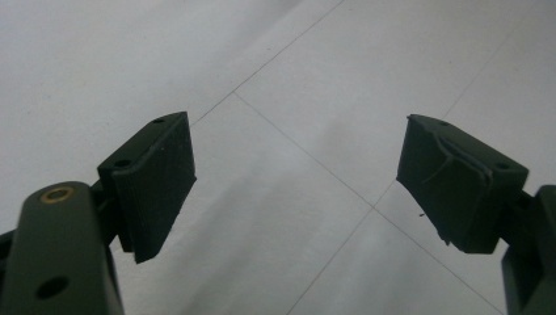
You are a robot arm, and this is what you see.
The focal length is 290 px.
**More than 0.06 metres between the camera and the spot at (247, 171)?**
Yes

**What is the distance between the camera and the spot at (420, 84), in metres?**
Around 0.155 metres

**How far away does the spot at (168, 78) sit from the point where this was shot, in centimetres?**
Around 15.6 centimetres

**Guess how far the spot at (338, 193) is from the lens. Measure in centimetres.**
Around 13.1 centimetres

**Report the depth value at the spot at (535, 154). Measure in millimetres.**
Around 139 millimetres

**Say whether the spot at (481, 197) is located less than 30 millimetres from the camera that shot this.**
No

